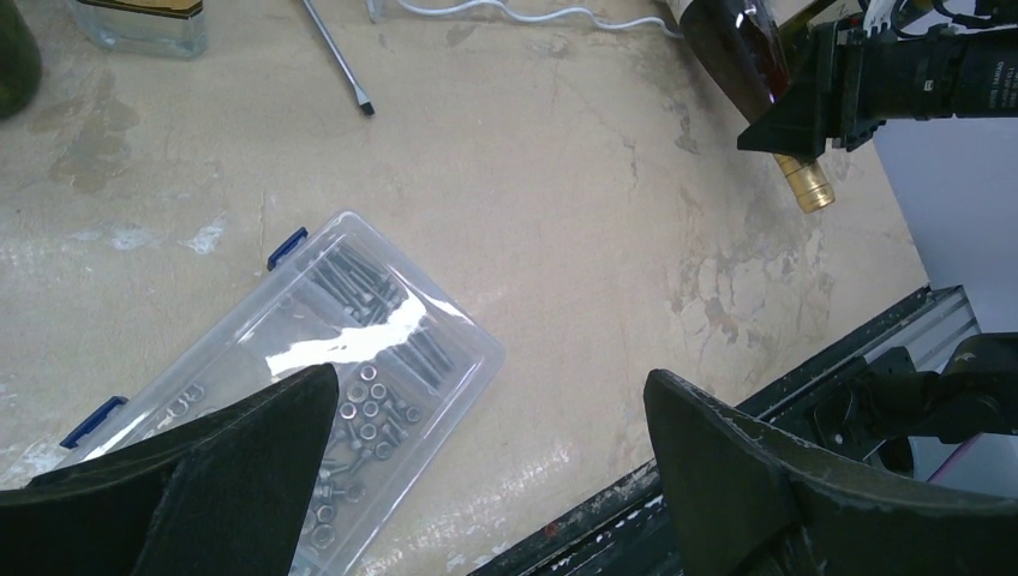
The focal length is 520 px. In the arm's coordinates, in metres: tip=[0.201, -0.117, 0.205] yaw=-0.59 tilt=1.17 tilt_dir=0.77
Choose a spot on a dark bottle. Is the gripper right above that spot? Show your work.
Dark bottle: at (27, 66)
Spot straight below the gripper: (367, 406)
Offset right in the image ≈ -0.184 m
Offset up in the image ≈ 0.160 m
Image right, in the arm's axes = (cos(yaw), sin(yaw)) = (cos(-0.59), sin(-0.59)) = (0.831, -0.556)
Image up, in the arm's axes = (-sin(yaw), cos(yaw)) = (0.556, 0.831)
Move = offset right × image right + offset up × image up = -0.184 × (0.831, -0.556) + 0.160 × (0.556, 0.831) = (-0.064, 0.235) m
Goal = tip + move = (0.201, -0.117) + (-0.064, 0.235) = (0.137, 0.118) m
Distance to move = √((-0.064)² + 0.235²) = 0.244 m
Lined up (within 0.02 m)? 0.244 ≥ 0.02, so no
